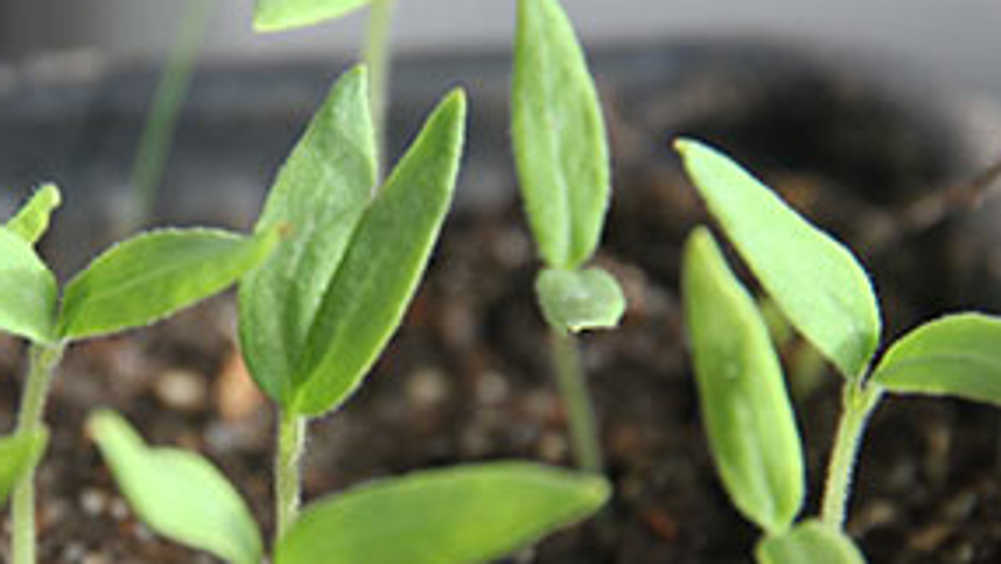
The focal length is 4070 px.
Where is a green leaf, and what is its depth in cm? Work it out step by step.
Location: (309, 232)
Edges: (260, 387), (362, 68)
Apparent size = sqrt((362 - 260)**2 + (387 - 68)**2) = 335 px
Actual size ~ 1.8 cm
Distance = focal length * actual size / apparent size = 4070 * 1.8 / 335 = 21.9 cm
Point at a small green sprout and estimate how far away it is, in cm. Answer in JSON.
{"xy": [337, 292], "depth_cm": 21.9}
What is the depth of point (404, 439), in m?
0.278
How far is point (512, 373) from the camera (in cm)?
28.5
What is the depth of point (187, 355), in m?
0.283
